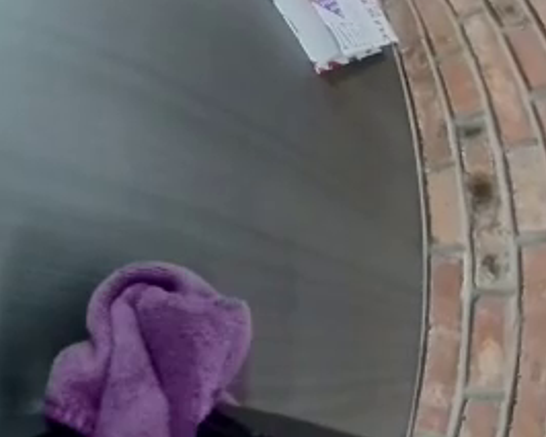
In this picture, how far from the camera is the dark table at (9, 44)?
0.114 m
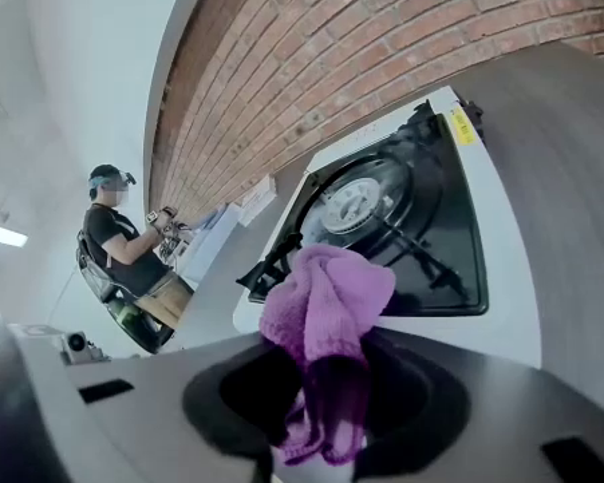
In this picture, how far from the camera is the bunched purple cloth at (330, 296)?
0.095 m
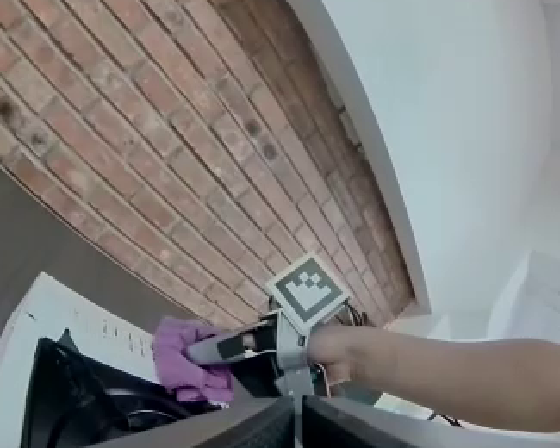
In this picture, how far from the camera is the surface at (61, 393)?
0.124 m
